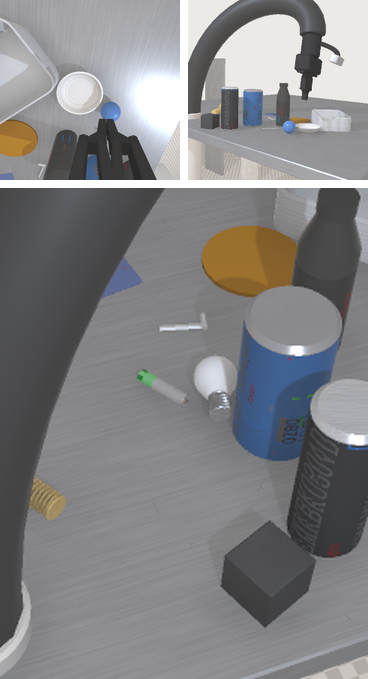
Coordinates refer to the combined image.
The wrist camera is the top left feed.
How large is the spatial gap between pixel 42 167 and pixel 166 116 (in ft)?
1.023

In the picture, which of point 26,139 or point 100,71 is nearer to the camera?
point 100,71

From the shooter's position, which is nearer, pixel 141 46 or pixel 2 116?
pixel 141 46

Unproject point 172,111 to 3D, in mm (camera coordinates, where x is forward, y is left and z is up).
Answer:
(255, -192, -49)

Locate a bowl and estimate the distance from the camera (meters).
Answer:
[79,93], 0.222 meters

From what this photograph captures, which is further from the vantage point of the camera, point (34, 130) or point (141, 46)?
point (34, 130)

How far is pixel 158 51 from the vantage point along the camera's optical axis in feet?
0.683

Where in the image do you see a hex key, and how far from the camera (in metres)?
[42, 168], 0.280 metres

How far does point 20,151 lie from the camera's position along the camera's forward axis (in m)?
0.259

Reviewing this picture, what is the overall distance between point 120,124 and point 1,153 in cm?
25.8

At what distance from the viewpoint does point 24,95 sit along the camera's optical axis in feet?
0.718

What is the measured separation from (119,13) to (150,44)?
77 millimetres

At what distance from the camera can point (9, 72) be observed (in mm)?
204

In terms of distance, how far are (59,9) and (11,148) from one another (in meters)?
0.278

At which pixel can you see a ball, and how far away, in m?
(110,111), 0.203 m

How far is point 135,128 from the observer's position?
265 millimetres

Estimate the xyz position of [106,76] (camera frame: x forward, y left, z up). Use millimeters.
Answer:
(218, -33, 26)

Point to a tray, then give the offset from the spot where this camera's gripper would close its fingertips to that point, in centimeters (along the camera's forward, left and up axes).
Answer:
[9,72], offset (7.3, 15.0, 6.8)

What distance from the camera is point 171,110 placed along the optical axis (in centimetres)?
25.4

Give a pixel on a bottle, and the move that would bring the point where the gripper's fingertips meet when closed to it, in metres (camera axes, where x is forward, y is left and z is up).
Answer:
(61, 156), offset (0.061, 0.063, -0.068)

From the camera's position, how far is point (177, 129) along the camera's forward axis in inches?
58.00

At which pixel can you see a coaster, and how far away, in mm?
[13, 138], 247 mm

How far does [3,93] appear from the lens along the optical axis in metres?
0.215
